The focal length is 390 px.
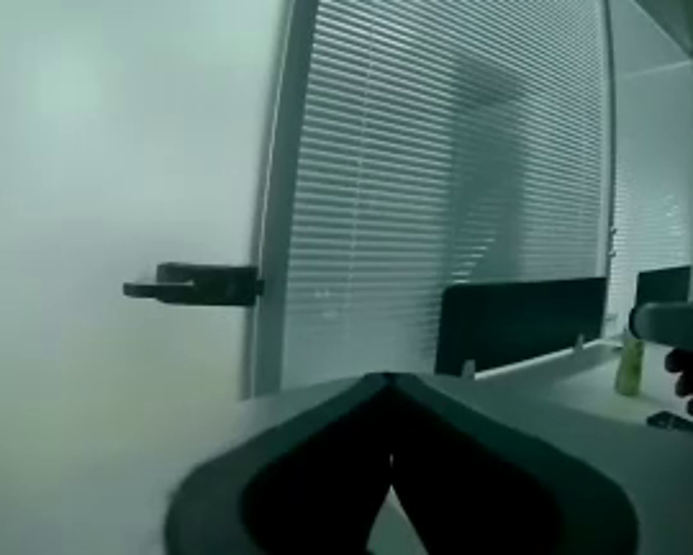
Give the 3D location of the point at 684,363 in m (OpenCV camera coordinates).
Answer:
(0.232, 0.073, 0.218)

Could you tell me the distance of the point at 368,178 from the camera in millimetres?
802

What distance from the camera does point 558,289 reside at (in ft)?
3.532

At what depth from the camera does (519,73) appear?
93.8cm

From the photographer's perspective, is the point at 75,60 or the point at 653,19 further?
the point at 653,19

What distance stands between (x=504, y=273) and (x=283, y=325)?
2.049ft

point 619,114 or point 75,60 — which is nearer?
point 75,60

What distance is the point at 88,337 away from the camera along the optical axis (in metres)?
0.638

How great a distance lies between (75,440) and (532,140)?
1.312 metres

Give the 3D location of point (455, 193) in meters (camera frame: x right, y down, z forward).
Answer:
(0.269, -0.201, 0.909)

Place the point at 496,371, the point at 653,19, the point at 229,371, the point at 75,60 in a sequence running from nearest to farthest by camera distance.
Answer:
the point at 75,60, the point at 229,371, the point at 496,371, the point at 653,19

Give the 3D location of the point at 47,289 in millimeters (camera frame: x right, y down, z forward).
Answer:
(-507, 41, 593)

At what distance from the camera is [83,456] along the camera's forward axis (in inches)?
26.31

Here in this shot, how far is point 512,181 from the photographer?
3.238 feet

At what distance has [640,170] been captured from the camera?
1.289 metres

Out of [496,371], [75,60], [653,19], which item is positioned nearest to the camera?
[75,60]

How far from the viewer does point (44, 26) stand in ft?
1.595

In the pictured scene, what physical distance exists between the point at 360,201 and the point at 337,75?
27.1 centimetres

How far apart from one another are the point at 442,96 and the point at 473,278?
47.7 cm

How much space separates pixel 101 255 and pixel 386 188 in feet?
1.875

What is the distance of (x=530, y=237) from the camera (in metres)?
1.054

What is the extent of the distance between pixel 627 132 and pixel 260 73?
1.403 m

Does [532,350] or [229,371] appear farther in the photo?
[532,350]
